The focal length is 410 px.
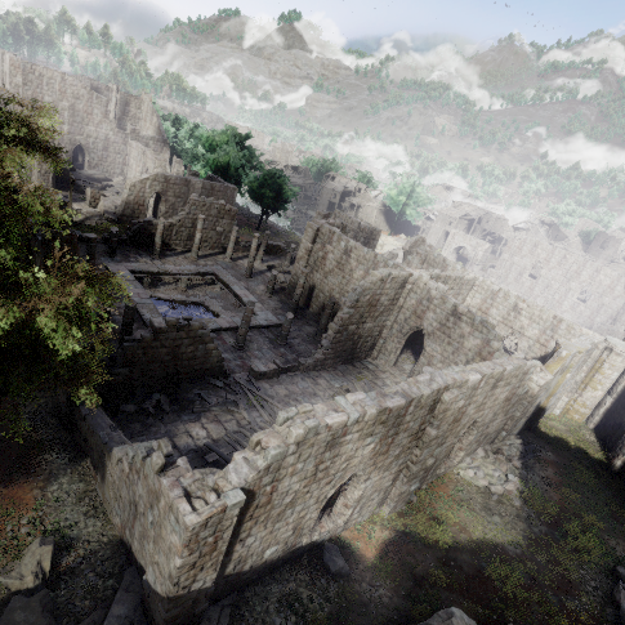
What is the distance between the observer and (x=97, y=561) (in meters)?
12.1

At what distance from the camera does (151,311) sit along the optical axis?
1007 inches

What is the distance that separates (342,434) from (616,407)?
26021 millimetres

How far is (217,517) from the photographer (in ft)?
28.2

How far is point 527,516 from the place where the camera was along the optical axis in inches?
747

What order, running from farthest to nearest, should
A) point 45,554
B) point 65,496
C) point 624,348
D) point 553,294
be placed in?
point 553,294 → point 624,348 → point 65,496 → point 45,554

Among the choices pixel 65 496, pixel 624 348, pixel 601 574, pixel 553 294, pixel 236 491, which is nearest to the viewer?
pixel 236 491

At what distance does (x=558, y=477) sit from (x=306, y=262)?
75.0 ft

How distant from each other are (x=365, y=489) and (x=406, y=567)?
3.45 metres

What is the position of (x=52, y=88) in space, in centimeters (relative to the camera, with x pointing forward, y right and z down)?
(5226, -3253, -2777)

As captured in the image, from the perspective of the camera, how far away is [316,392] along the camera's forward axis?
2398 cm

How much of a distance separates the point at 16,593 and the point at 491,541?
16981mm

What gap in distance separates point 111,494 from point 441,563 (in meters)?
12.3

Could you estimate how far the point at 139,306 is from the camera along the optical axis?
2565 cm

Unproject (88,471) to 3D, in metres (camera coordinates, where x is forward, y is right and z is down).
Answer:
(15.03, -8.46, 5.99)

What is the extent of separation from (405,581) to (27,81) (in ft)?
211

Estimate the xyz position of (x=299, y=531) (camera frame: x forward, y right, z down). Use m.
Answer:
(12.93, -0.43, 7.09)

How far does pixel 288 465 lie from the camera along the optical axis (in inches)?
398

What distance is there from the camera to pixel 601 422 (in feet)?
94.8

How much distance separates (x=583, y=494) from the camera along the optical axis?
70.9 ft

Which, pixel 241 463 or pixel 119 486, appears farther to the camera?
pixel 119 486

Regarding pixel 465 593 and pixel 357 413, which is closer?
pixel 357 413

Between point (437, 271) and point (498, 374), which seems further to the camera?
point (437, 271)
